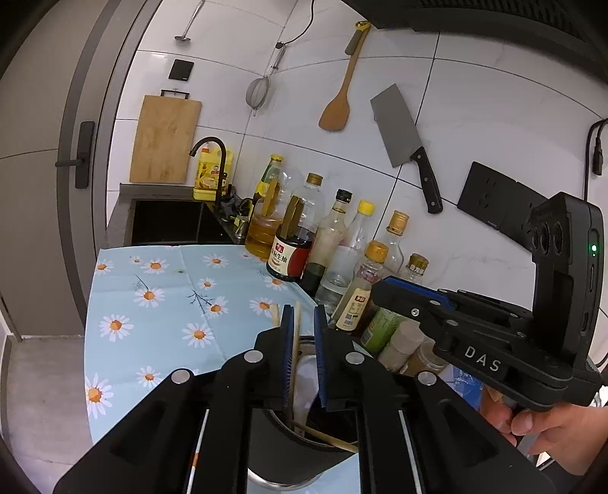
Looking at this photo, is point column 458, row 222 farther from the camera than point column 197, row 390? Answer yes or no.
Yes

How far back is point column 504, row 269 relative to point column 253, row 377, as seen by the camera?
Around 20.4 centimeters

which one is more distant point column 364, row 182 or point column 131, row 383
Point column 364, row 182

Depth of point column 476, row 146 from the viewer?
Around 29.1 centimeters

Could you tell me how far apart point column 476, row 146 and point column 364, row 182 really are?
Around 25.6 centimeters

